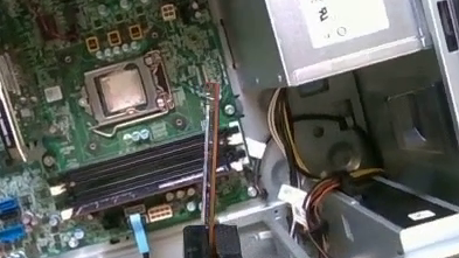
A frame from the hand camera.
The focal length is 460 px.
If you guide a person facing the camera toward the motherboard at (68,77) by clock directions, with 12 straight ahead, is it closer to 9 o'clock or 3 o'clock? 3 o'clock.
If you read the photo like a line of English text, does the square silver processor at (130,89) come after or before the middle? Before.
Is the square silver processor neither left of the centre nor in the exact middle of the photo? No.
